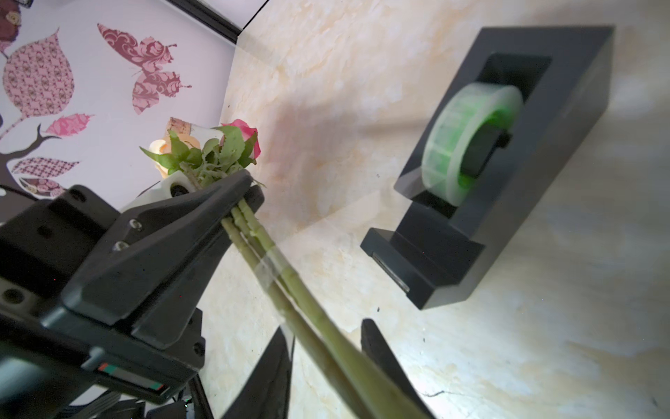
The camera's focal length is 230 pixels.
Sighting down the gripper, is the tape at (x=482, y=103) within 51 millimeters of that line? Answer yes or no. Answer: no
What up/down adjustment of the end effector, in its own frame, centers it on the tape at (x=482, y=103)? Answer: up: 0.079 meters
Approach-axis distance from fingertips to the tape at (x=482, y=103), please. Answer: ~0.030 meters
